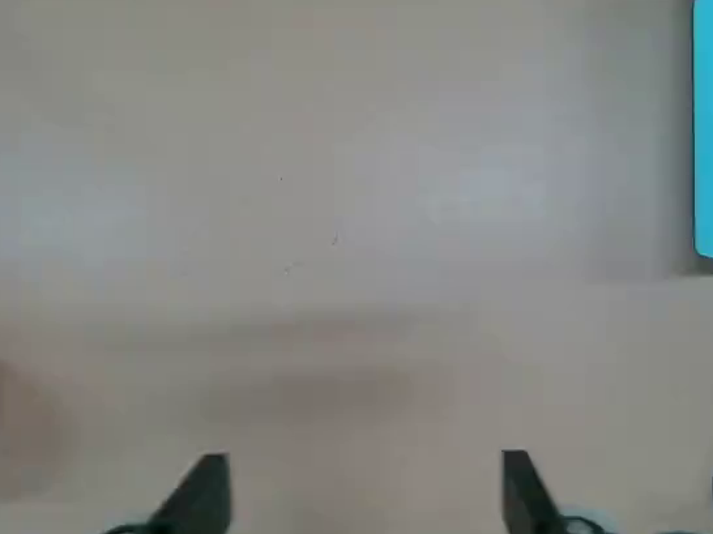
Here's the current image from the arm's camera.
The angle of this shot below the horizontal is 83°.
